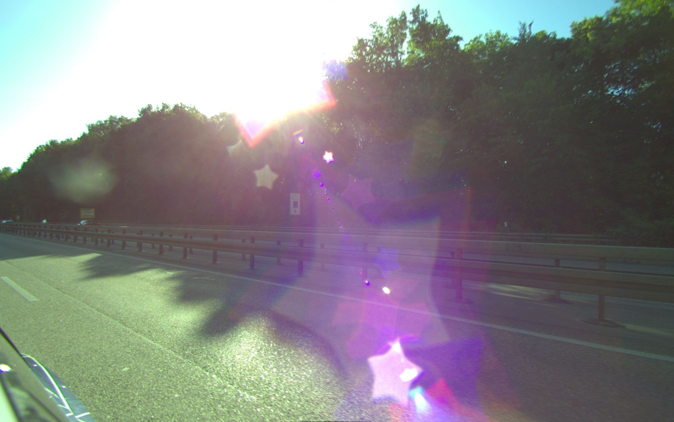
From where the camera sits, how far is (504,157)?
2009 cm

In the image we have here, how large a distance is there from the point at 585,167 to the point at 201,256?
64.8 ft

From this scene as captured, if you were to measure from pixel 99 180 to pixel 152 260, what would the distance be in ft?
223

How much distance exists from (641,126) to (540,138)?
4743 mm

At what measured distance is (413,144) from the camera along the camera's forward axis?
2393 centimetres

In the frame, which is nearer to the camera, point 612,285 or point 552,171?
point 612,285

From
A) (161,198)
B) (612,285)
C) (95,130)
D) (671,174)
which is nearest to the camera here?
(612,285)

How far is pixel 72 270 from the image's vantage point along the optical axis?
9.78 m

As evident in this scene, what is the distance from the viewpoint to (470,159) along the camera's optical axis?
20.6 m

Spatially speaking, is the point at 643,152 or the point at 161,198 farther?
the point at 161,198

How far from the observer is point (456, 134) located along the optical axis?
2183cm

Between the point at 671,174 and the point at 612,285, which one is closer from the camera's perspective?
the point at 612,285

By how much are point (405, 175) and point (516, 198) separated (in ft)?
23.9

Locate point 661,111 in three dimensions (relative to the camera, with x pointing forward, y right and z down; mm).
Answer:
(19597, 18471, -5327)

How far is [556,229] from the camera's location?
19065 millimetres

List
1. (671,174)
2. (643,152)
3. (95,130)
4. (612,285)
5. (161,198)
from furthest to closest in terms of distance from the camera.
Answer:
(95,130) > (161,198) > (643,152) > (671,174) > (612,285)

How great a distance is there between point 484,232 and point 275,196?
2087 cm

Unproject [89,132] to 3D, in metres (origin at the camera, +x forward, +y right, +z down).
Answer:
(70.94, -49.08, -15.26)

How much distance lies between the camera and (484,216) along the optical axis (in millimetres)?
22693

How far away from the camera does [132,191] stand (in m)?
53.0

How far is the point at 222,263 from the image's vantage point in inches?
450

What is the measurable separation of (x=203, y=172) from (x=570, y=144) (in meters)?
38.5

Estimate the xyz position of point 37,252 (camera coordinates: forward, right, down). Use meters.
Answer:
(15.65, -13.15, 1.85)
